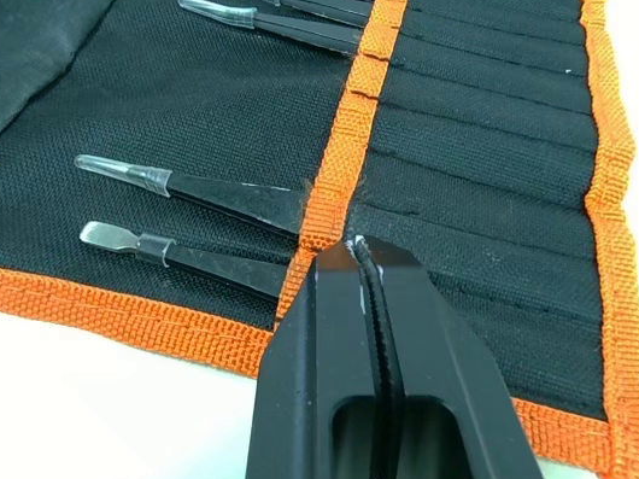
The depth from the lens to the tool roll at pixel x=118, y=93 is 0.13 m.
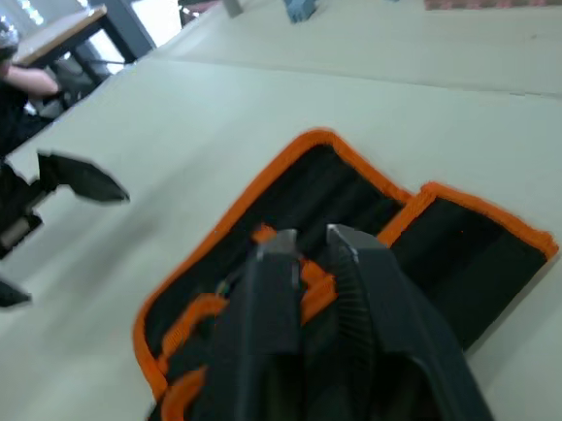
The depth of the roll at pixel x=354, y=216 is 0.19 m.
